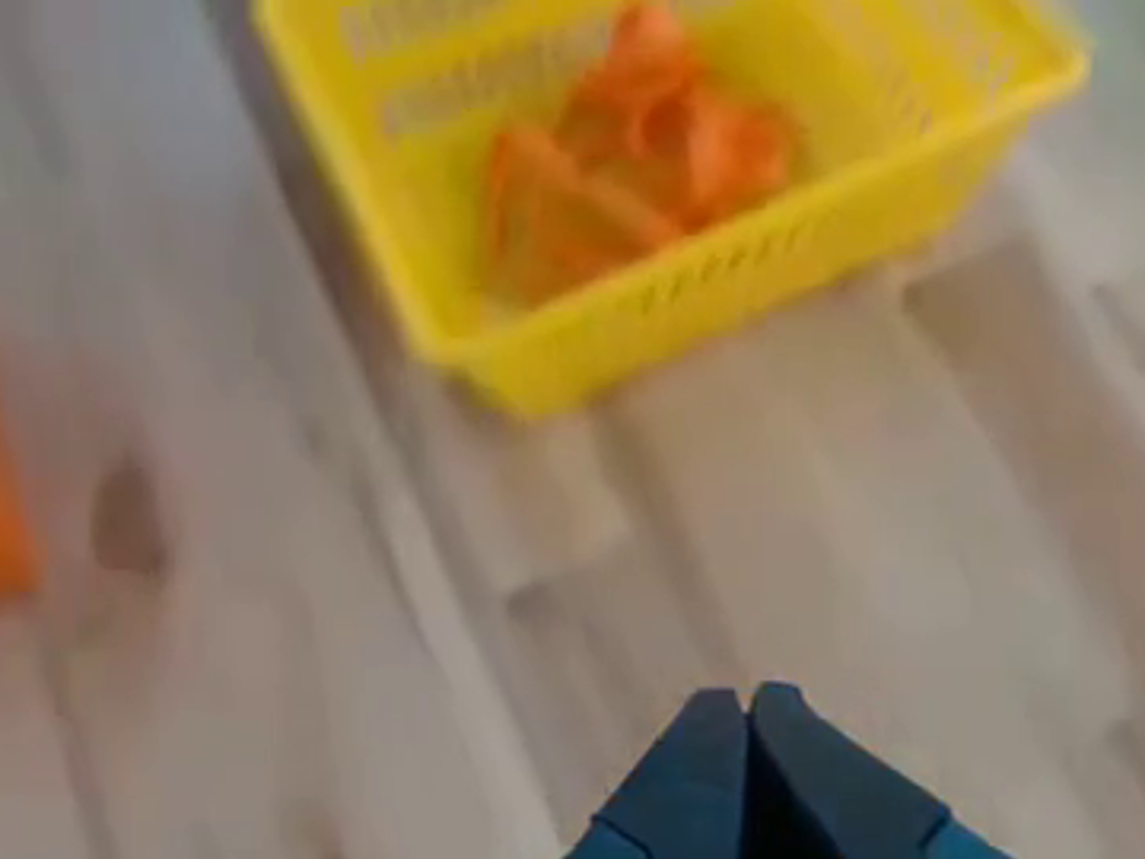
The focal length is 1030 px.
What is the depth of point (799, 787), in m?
0.078
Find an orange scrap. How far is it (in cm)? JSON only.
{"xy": [656, 160], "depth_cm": 25.8}
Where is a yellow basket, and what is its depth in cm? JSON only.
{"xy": [911, 71], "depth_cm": 25.8}
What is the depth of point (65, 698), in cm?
23.5
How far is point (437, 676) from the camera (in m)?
0.234
